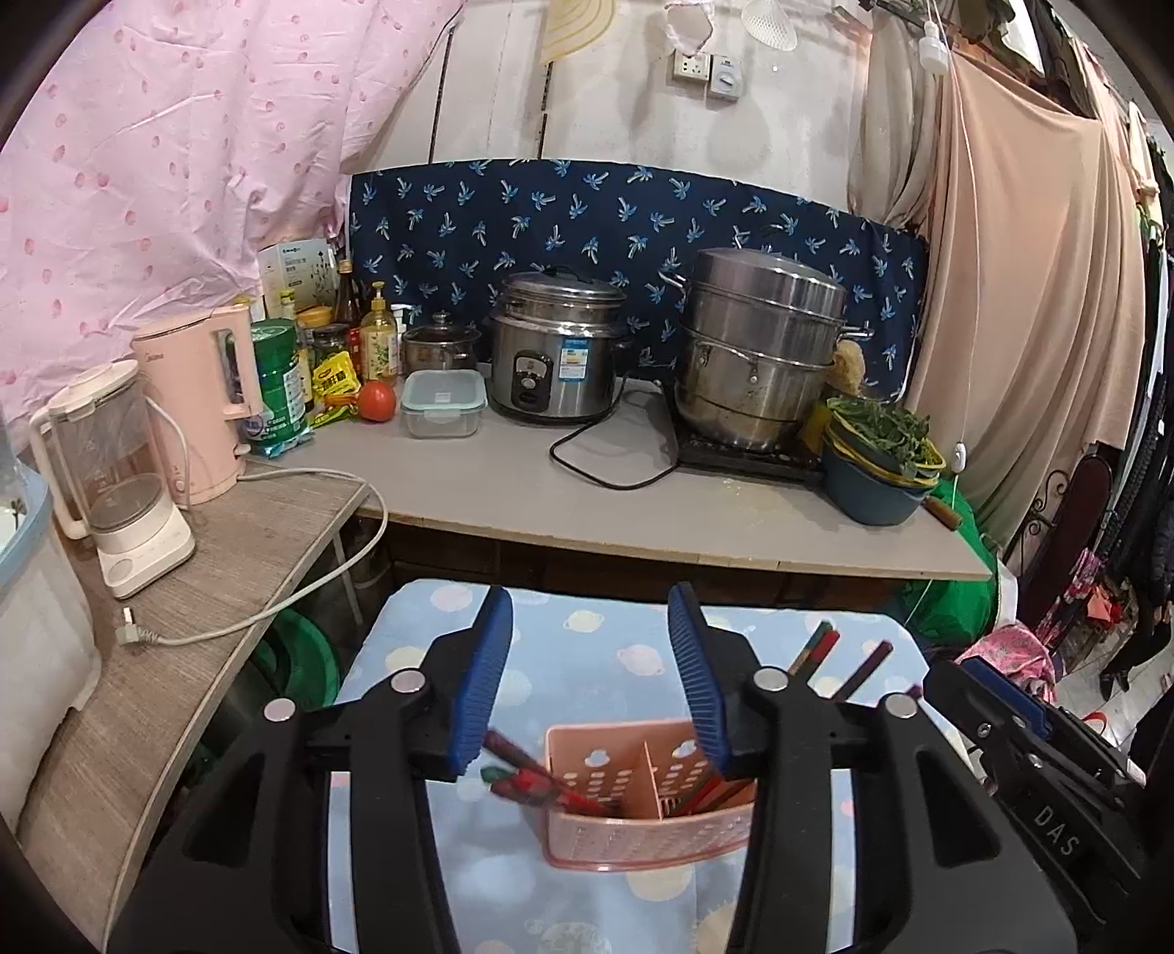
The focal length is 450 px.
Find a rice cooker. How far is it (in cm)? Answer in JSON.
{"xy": [560, 332], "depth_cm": 73.4}
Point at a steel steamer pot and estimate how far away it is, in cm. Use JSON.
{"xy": [764, 319], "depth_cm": 62.2}
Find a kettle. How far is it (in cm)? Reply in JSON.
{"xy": [205, 395], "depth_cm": 42.1}
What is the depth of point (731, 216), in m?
0.849
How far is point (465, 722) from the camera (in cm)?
7.2
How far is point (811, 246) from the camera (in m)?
0.868
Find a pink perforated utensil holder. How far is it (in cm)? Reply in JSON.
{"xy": [637, 766], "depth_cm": 25.1}
